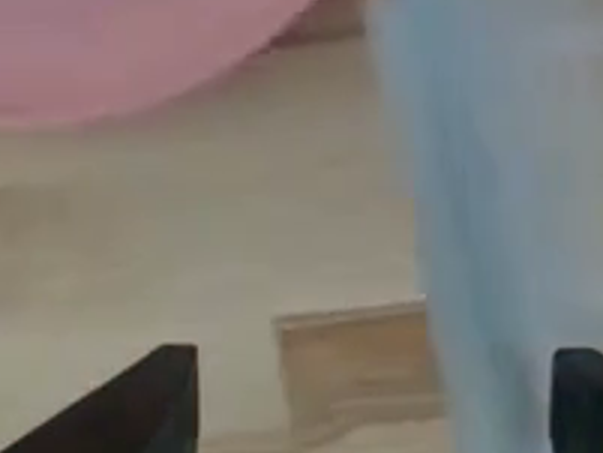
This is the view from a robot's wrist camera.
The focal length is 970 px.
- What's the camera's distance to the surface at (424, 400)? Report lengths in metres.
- 0.262 m
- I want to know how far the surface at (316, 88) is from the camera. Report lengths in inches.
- 9.5 in
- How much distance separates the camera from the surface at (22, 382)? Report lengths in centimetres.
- 27.7 cm
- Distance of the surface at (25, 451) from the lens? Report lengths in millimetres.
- 76 mm
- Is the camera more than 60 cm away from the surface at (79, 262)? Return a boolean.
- False
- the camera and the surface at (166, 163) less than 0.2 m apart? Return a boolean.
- False
